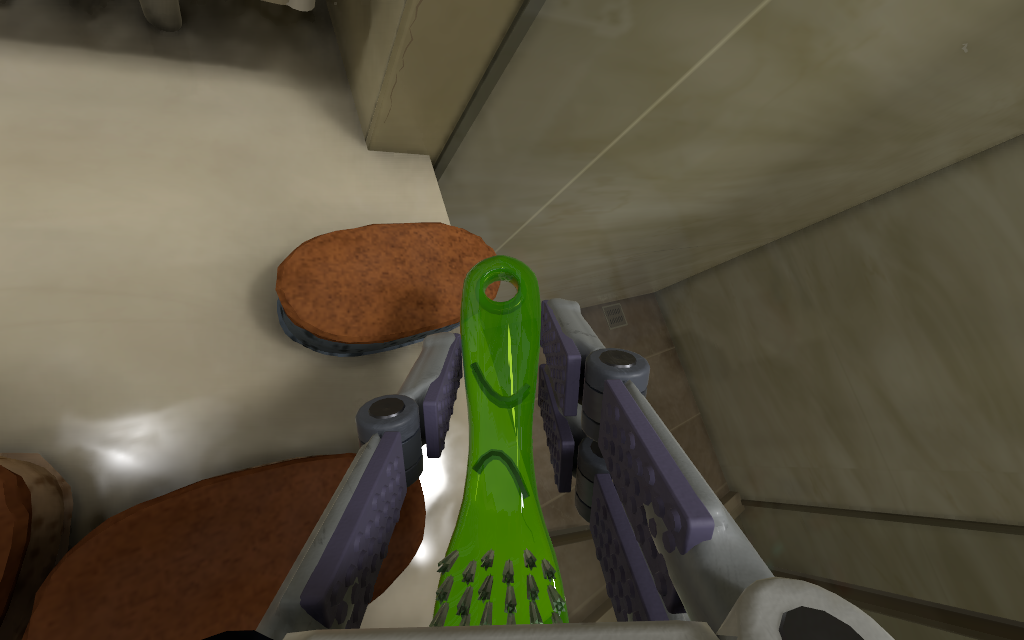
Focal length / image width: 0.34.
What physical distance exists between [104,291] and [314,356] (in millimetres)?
88

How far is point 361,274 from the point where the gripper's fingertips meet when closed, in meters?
0.10

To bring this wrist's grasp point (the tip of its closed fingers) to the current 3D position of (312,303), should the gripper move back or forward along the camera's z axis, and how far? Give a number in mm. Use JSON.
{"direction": "forward", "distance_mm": 41}

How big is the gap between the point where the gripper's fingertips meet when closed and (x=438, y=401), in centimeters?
3.3

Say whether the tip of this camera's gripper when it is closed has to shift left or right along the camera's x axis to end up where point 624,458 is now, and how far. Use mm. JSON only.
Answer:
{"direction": "right", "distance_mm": 24}

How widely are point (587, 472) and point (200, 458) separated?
0.17 m

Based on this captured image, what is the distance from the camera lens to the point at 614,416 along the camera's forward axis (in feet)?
0.25

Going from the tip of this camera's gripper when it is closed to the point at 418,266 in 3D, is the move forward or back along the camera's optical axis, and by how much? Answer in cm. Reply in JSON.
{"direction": "forward", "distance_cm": 7.4}

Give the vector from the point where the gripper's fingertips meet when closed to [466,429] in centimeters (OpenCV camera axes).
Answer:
(-2.4, 4.8, 10.3)

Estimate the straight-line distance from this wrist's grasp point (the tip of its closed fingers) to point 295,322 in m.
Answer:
0.10

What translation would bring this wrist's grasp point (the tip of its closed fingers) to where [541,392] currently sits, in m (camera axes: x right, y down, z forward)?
(0.015, 0.007, 0.011)

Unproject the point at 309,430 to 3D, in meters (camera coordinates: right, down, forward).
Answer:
(-0.101, 0.055, 0.190)

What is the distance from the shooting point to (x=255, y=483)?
142 millimetres

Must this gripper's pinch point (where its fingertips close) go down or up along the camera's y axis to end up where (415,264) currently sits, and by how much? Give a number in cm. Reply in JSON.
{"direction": "up", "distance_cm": 4.9}

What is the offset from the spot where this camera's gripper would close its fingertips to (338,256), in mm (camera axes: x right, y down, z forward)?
(-80, -50, 53)

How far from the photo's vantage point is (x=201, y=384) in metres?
0.17

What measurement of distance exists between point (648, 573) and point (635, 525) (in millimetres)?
11

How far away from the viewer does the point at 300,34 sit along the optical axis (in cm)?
25.3

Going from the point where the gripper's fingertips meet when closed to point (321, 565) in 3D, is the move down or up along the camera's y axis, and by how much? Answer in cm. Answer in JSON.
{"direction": "down", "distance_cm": 1.7}

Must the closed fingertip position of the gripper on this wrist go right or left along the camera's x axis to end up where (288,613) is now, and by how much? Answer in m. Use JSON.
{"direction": "left", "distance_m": 0.027}
